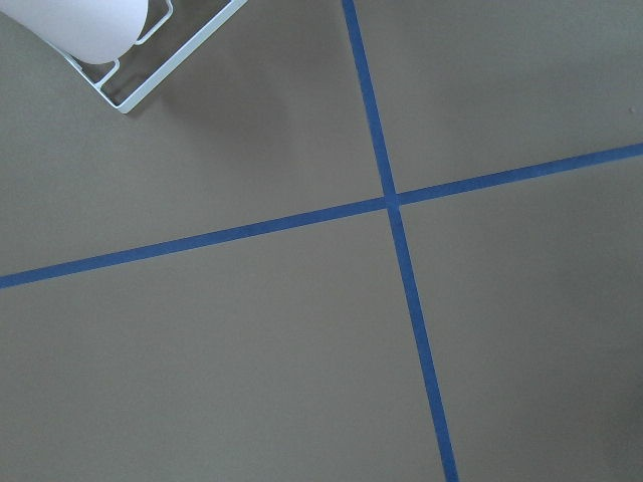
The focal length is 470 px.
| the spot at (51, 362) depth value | 38.3 cm. |
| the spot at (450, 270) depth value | 37.5 cm. |
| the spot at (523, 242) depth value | 37.4 cm. |
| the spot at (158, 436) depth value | 37.6 cm. |
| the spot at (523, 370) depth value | 36.8 cm. |
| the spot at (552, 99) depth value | 38.0 cm. |
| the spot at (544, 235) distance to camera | 37.4 cm. |
